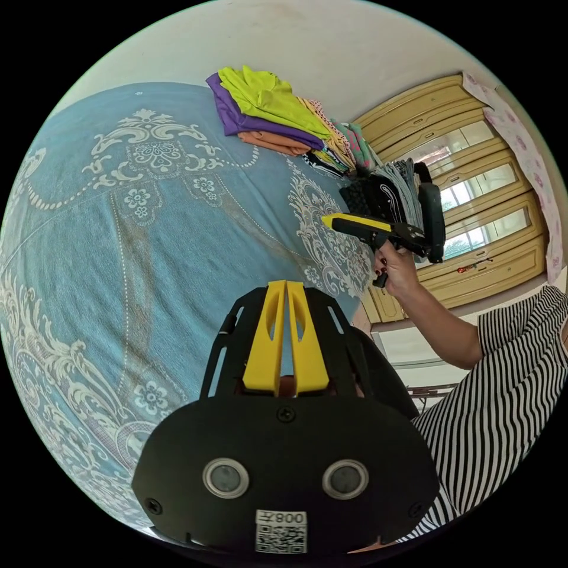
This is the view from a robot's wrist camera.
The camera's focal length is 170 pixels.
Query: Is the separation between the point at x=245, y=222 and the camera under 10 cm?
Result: no
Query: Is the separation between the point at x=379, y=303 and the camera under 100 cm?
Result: no
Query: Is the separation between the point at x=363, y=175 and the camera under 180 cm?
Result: yes
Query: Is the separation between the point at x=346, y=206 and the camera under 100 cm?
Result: yes
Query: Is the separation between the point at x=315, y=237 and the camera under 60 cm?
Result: yes
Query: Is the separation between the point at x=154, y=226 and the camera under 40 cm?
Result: yes
